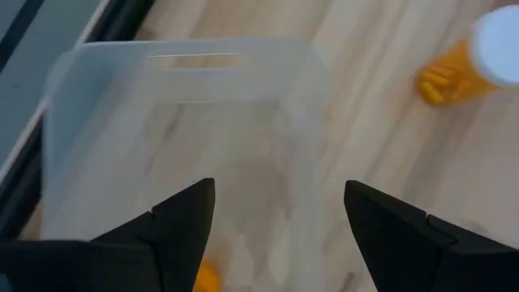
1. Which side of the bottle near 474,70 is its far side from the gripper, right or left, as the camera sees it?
right
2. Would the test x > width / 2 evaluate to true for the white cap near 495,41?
yes
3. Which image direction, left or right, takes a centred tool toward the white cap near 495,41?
right
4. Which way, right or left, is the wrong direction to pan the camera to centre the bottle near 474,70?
left
